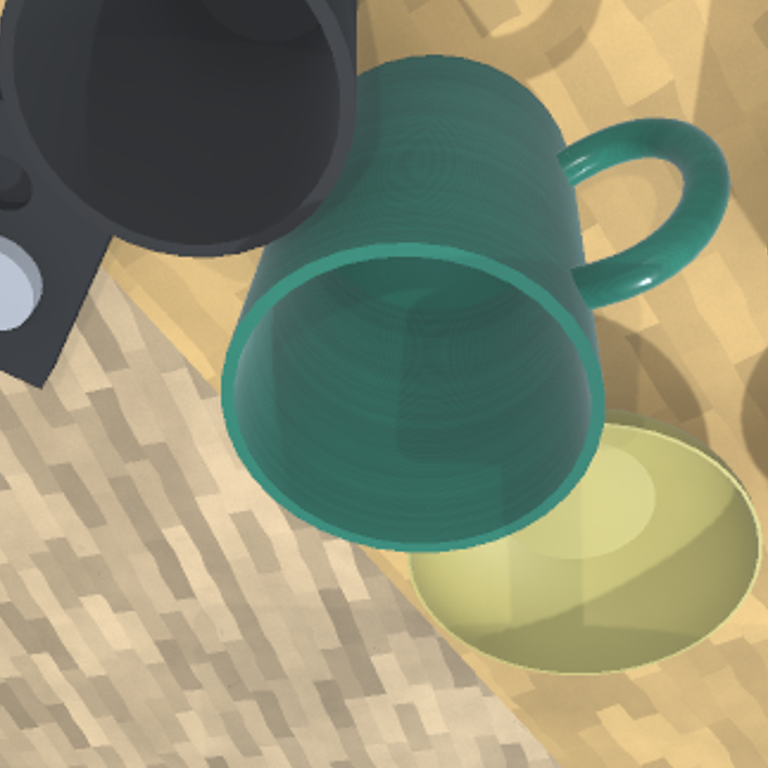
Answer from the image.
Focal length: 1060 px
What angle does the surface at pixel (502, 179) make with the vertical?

0 degrees

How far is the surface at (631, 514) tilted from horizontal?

0 degrees

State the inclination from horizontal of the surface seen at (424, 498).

90 degrees

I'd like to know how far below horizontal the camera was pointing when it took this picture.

54 degrees

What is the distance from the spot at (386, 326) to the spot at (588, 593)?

6 in

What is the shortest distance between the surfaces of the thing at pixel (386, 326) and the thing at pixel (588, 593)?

1 in

